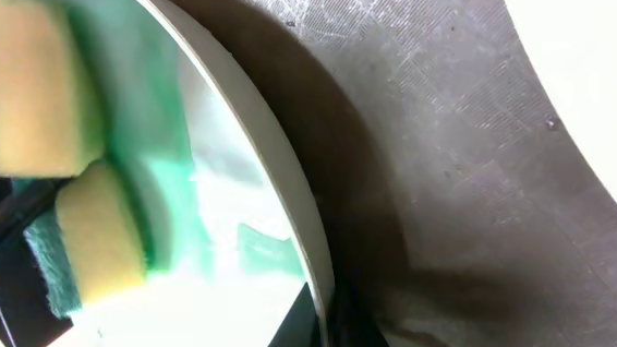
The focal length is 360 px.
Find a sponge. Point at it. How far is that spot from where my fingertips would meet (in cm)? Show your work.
Where the fingertips would meet: pixel (328, 296), depth ~ 9.5 cm
Sponge: pixel (45, 136), depth ~ 11.5 cm
Forward = object depth - fingertip depth = 11.5 - 9.5 = 2.0 cm
Right of the fingertips ~ -9.3 cm
Down from the fingertips ~ -4.5 cm
Total distance = sqrt(forward**2 + right**2 + down**2) = sqrt(2.0**2 + (-9.3)**2 + (-4.5)**2) = 10.5 cm
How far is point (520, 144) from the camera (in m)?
0.062
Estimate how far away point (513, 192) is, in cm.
6.5
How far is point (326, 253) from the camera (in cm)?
8.5
